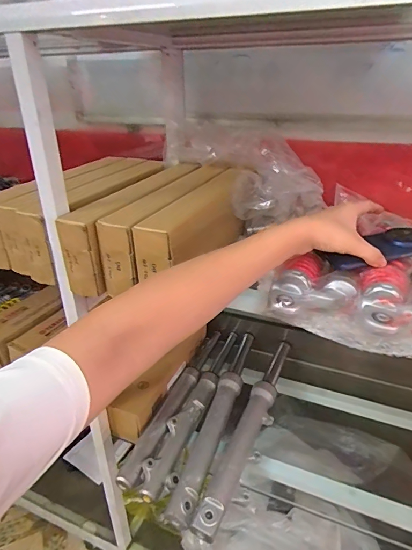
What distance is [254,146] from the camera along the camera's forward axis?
2.300 feet

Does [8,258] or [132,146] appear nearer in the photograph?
[8,258]

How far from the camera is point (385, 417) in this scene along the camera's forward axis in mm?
807

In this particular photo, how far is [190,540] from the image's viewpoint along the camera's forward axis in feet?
2.715

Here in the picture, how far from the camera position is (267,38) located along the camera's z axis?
0.689 metres

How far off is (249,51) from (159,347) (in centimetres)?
63.2

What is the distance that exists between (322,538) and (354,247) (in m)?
0.588

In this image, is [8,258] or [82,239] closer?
[82,239]

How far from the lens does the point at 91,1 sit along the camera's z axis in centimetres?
38.7

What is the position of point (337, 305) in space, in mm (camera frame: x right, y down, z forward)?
(165, 39, 470)

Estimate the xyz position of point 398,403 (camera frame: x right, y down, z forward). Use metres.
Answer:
(0.434, 0.289, 0.844)

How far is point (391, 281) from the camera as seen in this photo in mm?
465

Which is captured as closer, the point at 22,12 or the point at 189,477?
the point at 22,12

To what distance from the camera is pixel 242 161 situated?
720 mm

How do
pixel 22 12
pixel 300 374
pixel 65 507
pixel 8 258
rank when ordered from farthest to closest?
pixel 65 507
pixel 300 374
pixel 8 258
pixel 22 12

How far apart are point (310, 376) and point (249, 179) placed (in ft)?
1.667

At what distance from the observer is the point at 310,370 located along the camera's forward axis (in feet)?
2.943

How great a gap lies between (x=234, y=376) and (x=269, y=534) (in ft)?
1.109

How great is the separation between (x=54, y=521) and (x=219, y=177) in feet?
3.199

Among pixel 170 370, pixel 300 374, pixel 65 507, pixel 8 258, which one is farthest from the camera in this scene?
pixel 65 507

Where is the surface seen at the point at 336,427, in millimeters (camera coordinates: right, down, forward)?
(299, 349, 857)

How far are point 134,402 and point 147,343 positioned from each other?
16.09 inches

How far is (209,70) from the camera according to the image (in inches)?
29.55
